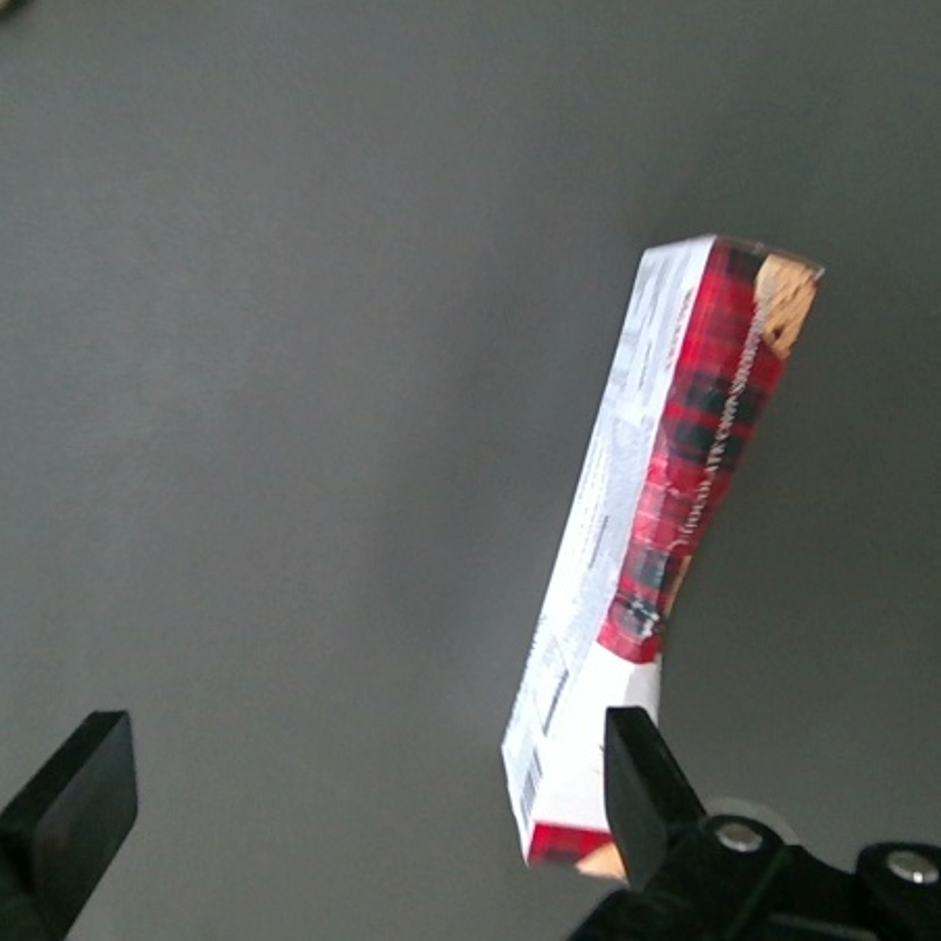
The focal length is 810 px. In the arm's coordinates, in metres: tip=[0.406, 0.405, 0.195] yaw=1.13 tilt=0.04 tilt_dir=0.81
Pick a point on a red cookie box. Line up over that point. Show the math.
Red cookie box: pixel (669, 544)
Going straight down, the gripper lands at: (375, 493)
Error right in the picture ≈ 0.100 m
Error up in the picture ≈ 0.002 m
Picture right, in the arm's axes = (cos(yaw), sin(yaw)) = (cos(1.13), sin(1.13)) = (0.427, 0.904)
Picture up, in the arm's axes = (-sin(yaw), cos(yaw)) = (-0.904, 0.427)
Move = error right × picture right + error up × picture up = 0.100 × (0.427, 0.904) + 0.002 × (-0.904, 0.427) = (0.041, 0.091) m
Target = tip + move = (0.406, 0.405) + (0.041, 0.091) = (0.447, 0.496) m
Length of the move = √(0.041² + 0.091²) = 0.100 m
Lined up already (within 0.02 m)? 0.100 ≥ 0.02, so no
